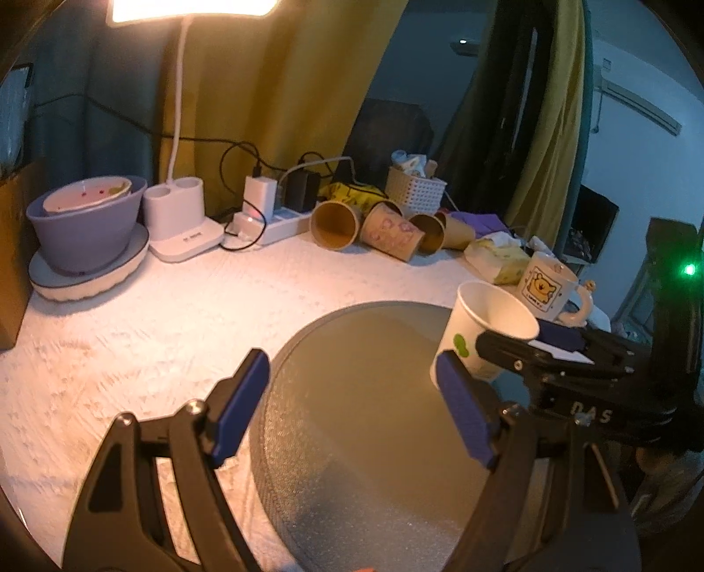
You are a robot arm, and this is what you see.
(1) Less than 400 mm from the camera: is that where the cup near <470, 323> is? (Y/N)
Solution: Y
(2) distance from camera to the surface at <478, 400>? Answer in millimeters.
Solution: About 79 mm
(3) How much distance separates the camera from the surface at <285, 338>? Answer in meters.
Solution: About 0.227 m
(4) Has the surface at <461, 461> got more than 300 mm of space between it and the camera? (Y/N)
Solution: N
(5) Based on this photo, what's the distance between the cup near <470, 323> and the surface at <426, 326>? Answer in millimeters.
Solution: About 116 mm
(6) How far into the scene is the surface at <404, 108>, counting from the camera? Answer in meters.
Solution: About 0.703 m
